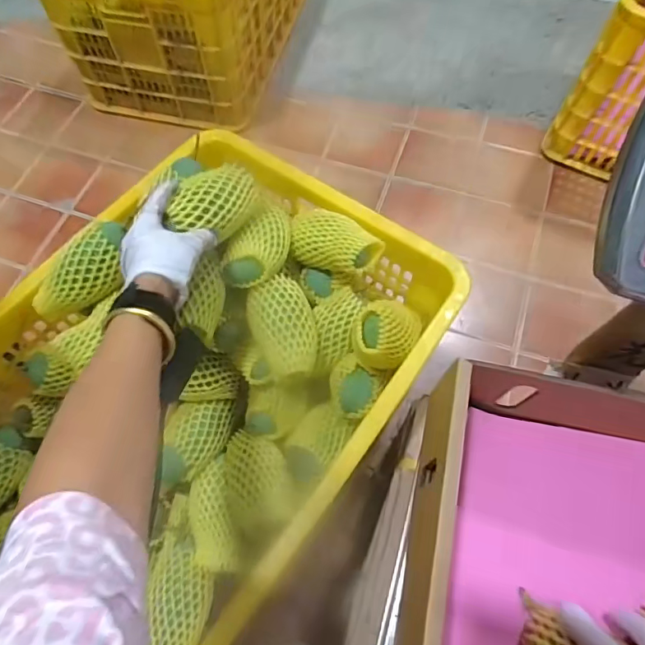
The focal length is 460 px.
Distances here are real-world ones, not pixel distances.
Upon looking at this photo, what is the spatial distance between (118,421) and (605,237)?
32.5cm

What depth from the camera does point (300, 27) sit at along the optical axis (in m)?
1.145

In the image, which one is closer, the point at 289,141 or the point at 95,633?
the point at 95,633

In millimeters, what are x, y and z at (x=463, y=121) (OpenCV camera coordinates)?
(304, -441, 1036)

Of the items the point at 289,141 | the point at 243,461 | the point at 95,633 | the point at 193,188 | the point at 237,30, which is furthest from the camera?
the point at 289,141

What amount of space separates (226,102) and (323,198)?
0.578m

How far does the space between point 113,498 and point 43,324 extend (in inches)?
15.36

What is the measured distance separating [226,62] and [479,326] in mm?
699

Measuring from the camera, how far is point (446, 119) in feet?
3.409

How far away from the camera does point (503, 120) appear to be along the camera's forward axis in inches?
40.71

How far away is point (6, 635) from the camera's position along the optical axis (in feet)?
0.580

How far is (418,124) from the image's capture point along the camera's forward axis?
1034 mm

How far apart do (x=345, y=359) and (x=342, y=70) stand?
837 mm

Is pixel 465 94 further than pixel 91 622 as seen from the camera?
Yes

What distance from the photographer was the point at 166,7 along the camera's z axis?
2.632ft

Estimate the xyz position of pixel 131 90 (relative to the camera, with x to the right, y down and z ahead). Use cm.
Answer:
(-42.0, -50.8, 97.5)

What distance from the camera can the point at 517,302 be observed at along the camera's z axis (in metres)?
0.891

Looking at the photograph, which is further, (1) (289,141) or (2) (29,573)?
(1) (289,141)

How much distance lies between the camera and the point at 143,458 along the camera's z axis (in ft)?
0.914

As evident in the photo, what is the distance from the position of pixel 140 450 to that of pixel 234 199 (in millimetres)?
294

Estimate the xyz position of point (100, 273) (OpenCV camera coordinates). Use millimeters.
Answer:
(-242, -53, 487)

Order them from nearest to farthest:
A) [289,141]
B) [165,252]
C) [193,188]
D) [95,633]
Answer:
1. [95,633]
2. [165,252]
3. [193,188]
4. [289,141]

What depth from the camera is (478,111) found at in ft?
3.419
